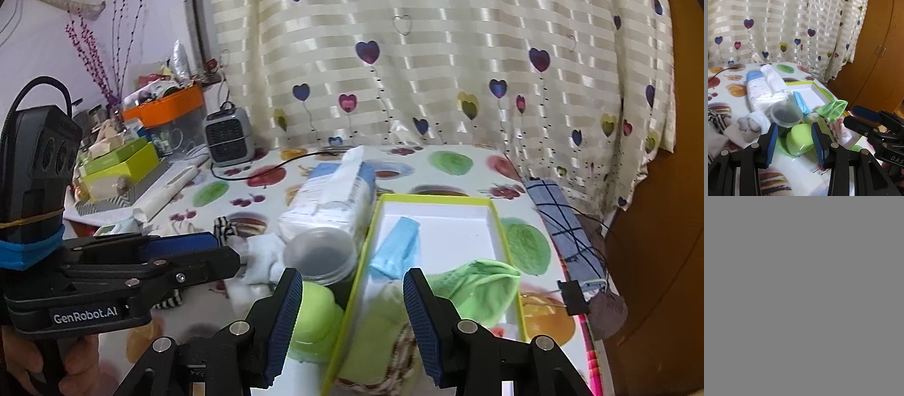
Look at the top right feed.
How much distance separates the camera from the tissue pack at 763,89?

~9.2 in

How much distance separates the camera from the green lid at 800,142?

~6.8 in

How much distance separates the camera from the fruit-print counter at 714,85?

~10.7 in

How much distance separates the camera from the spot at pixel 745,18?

~15.1 in

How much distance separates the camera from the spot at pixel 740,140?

~6.5 in

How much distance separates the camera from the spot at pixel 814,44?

~30.1 in

